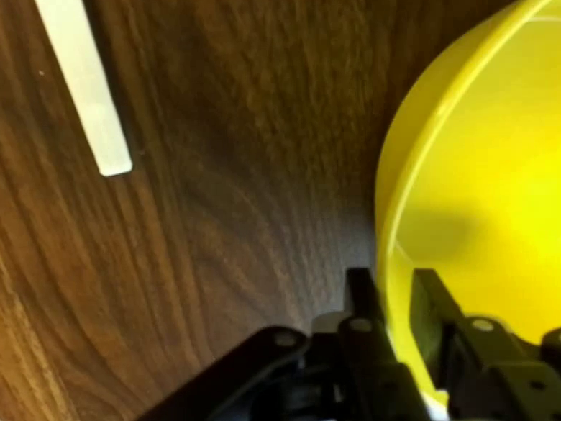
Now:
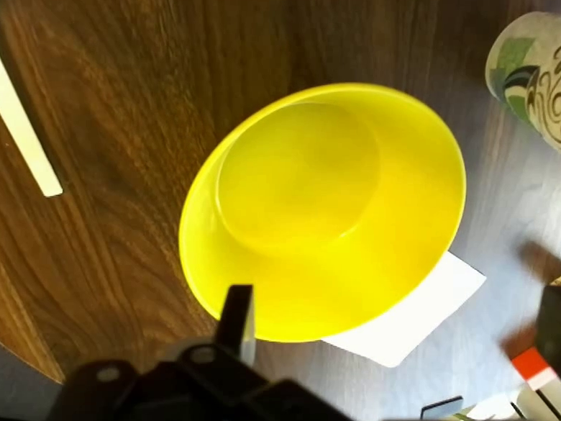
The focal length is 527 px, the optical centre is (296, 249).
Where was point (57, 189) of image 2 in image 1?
[124, 163]
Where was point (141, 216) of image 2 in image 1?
[251, 214]
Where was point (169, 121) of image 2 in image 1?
[322, 47]
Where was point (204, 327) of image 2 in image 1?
hidden
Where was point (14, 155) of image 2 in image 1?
[53, 96]
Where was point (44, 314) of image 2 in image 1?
[82, 378]
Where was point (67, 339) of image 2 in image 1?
[114, 414]
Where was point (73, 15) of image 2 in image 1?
out of view
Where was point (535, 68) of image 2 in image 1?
out of view
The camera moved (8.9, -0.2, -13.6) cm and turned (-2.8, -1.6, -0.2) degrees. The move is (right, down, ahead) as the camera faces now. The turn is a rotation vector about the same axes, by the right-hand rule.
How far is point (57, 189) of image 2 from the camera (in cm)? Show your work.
Match in image 1: (124, 163)
Lens distortion: small
With the camera's turn undone = (124, 163) rotated by (2.8, 1.6, 0.2) degrees = (139, 137)
Parallax in x = 139 − 57 = 82 px
Pixels from centre = 139 − 296 = -157 px
Depth = (focal length × move right − pixels from centre × move ahead) / parallax = (527 × 8.9 − (-157) × (-13.6)) / 82 = (4690.3 − 2135.2) / 82 = 2555.1 / 82 = 31.2 cm
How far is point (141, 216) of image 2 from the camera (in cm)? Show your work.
Match in image 1: (251, 214)
Lens distortion: small
With the camera's turn undone = (251, 214) rotated by (2.8, 1.6, 0.2) degrees = (266, 188)
Parallax in x = 266 − 141 = 125 px
Pixels from centre = 266 − 296 = -30 px
Depth = (focal length × move right − pixels from centre × move ahead) / parallax = (527 × 8.9 − (-30) × (-13.6)) / 125 = (4690.3 − 408) / 125 = 4282.3 / 125 = 34.3 cm
